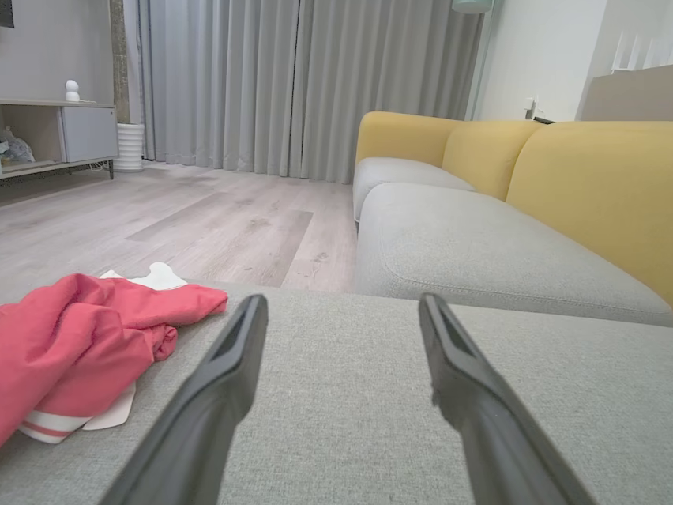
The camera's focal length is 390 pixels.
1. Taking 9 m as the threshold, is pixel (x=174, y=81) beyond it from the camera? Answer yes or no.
no
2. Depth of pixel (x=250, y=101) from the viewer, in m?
Relative to the camera, pixel (x=250, y=101) sits at a depth of 3.56 m.
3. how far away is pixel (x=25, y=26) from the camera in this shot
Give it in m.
The camera is separated from pixel (x=25, y=26) by 2.26 m.
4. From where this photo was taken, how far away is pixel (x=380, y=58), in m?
From where the picture was taken, pixel (x=380, y=58) is about 3.43 m away.
